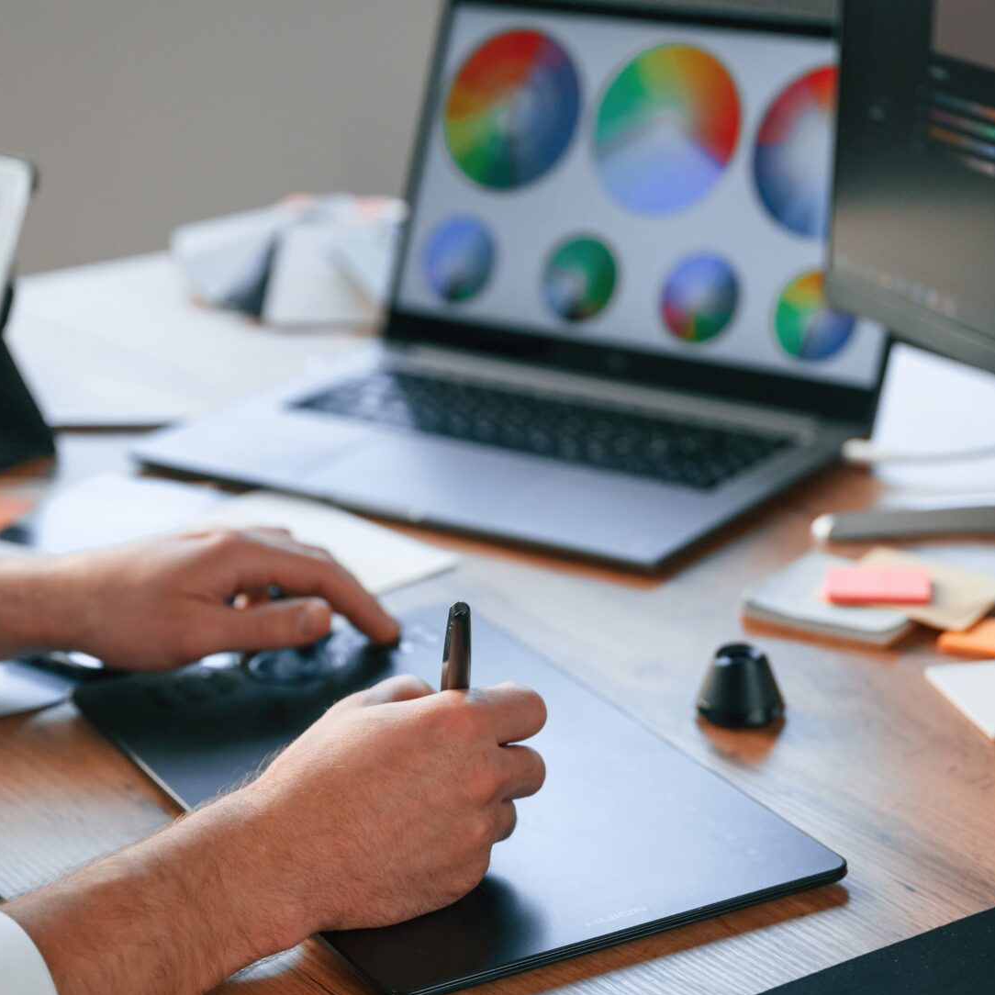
direct distance the white cable located at (960, 455)–the laptop keyboard located at (552, 429): 22 cm
the laptop keyboard located at (552, 429) end-to-end length: 27 cm
foreground pick, the laptop keyboard located at (552, 429) vs the graphics tablet located at (562, 848): The graphics tablet
